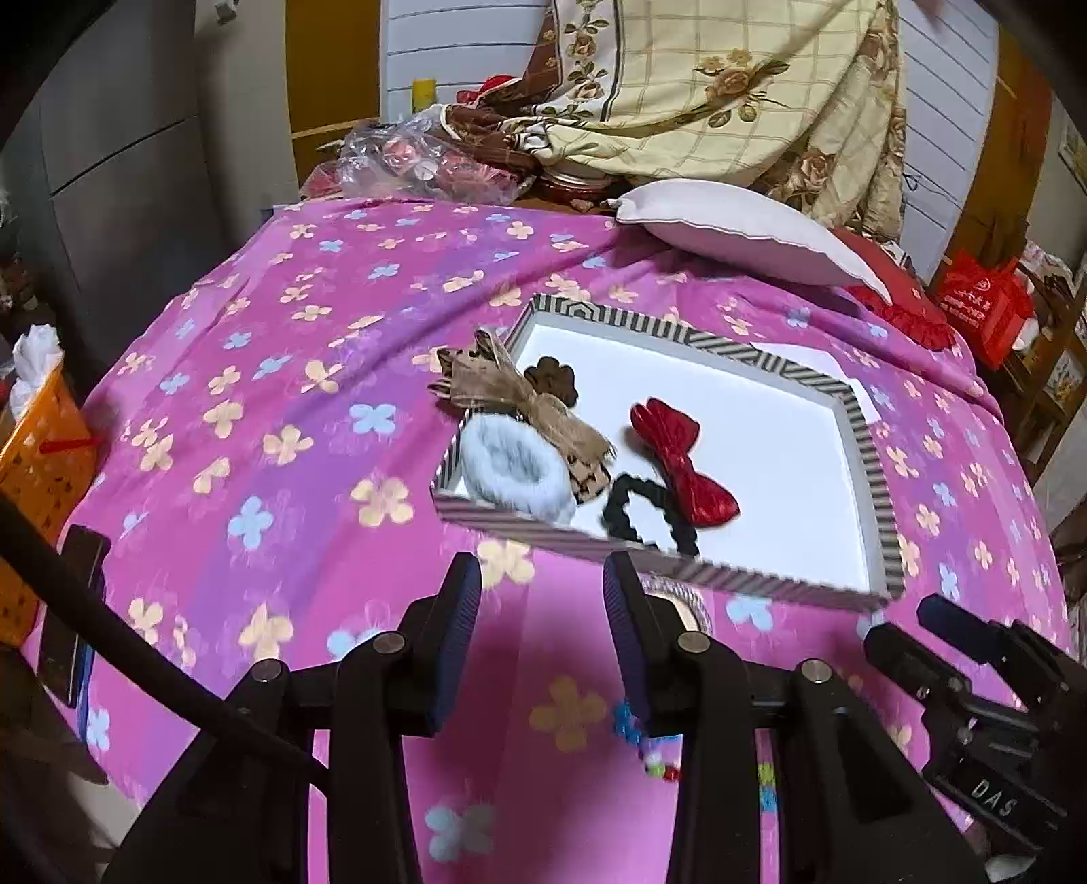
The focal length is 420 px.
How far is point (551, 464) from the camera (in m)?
0.232
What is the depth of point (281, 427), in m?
0.290
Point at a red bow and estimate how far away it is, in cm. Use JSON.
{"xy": [662, 428], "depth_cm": 29.1}
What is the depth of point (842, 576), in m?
0.248
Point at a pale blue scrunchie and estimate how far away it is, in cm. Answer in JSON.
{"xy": [511, 468], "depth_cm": 23.8}
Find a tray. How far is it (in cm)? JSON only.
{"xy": [787, 440], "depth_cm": 32.8}
